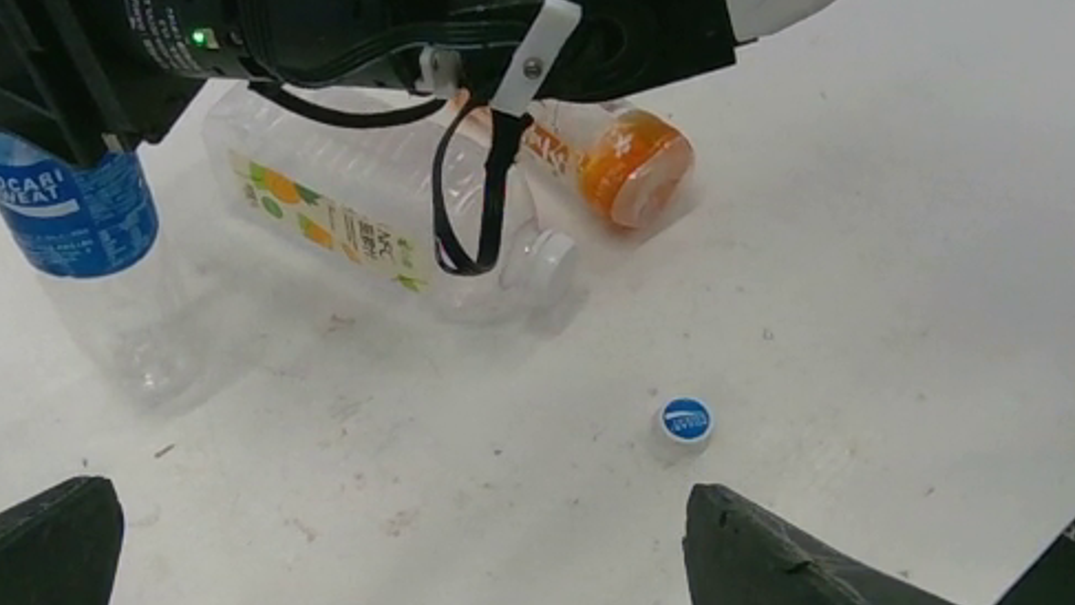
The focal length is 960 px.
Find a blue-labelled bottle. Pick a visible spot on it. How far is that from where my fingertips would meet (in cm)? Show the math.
Where the fingertips would meet: pixel (398, 500), depth ~ 14.9 cm
Blue-labelled bottle: pixel (76, 213), depth ~ 40.2 cm
Ahead = object depth - fingertip depth = 40.2 - 14.9 = 25.3 cm
Right of the fingertips ~ -14.5 cm
Down from the fingertips ~ -9.2 cm
Distance = sqrt(ahead**2 + right**2 + down**2) = sqrt(25.3**2 + (-14.5)**2 + (-9.2)**2) = 30.6 cm
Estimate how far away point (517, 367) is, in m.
0.549
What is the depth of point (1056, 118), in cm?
62.7
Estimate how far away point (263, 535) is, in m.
0.503
